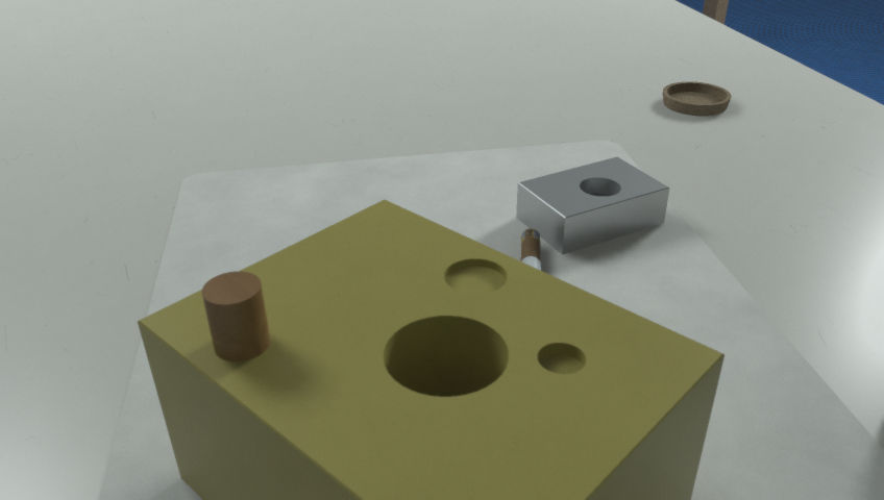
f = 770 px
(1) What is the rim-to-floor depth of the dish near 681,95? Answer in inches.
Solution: 0.3
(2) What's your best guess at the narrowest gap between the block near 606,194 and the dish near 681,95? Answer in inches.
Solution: 5.7
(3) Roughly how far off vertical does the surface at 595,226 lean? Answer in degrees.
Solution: 0
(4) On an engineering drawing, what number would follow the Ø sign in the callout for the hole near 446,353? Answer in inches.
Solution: 1.5
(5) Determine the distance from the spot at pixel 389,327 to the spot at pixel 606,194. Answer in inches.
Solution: 9.6
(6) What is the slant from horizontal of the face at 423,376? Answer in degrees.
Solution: 90
